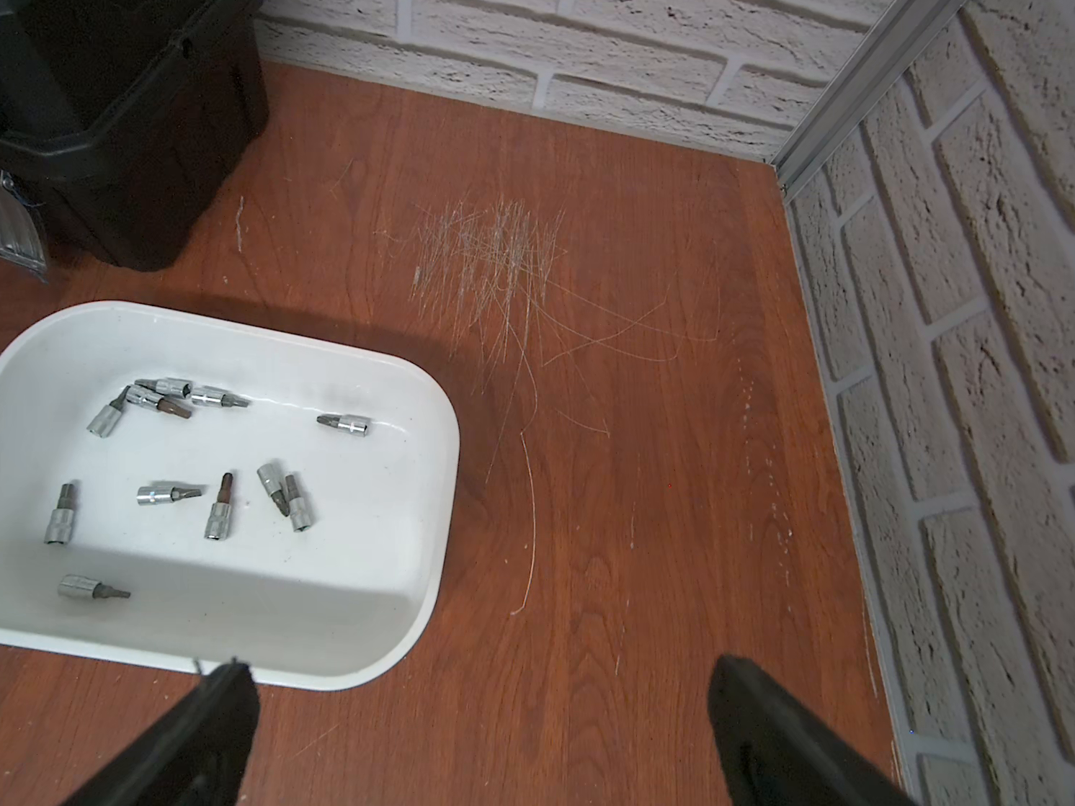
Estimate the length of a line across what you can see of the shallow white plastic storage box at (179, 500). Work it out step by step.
Physical size ≈ 17.5 cm
Opposite edges: (152, 667), (209, 318)
Size in pixels = √((209 − 152)² + (667 − 318)²) = 354 px
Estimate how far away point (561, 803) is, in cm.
27.5
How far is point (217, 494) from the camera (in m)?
0.301
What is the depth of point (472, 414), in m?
0.349
